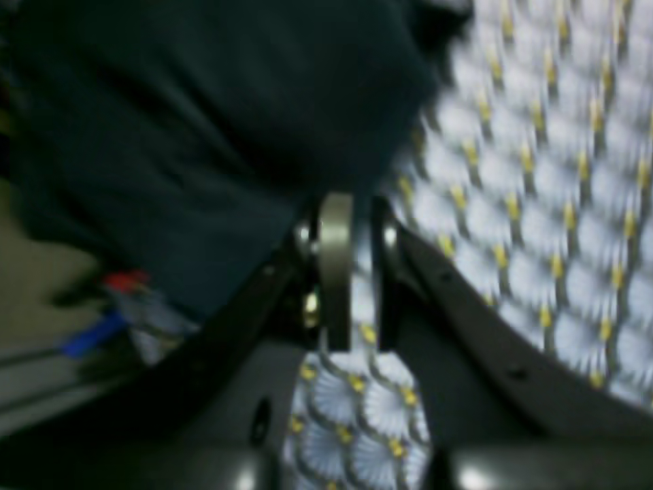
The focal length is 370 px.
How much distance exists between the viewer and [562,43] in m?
0.189

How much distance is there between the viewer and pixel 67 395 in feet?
0.911

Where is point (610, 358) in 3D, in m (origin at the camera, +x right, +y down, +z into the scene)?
(0.141, 0.056, 0.173)

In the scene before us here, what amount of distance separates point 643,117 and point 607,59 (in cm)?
3.6

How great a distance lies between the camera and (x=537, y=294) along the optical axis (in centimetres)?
18.2

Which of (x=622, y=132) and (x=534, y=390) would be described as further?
(x=622, y=132)

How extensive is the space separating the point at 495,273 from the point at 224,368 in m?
0.164

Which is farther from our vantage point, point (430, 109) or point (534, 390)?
point (430, 109)

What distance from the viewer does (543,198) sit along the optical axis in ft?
0.606

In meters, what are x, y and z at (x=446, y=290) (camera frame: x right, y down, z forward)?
(0.024, 0.009, 0.074)

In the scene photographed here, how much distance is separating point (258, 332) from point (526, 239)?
166 millimetres

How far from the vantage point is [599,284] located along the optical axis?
0.579 feet

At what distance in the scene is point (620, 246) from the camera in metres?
0.175

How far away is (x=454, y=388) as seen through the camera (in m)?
0.066

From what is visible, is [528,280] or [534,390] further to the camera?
[528,280]

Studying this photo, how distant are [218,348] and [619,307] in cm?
19.8

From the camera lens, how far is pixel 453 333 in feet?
0.209
